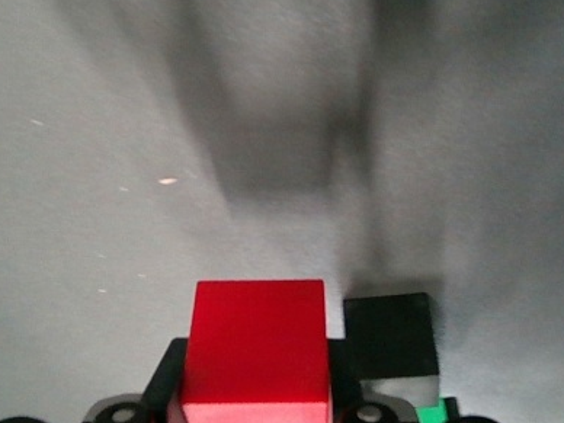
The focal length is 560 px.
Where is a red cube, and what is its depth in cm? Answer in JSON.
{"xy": [255, 365], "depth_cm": 13.2}
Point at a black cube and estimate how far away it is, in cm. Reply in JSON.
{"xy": [388, 333], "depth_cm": 21.5}
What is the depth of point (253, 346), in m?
0.136
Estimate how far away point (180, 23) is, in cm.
12.9
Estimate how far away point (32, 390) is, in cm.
29.6
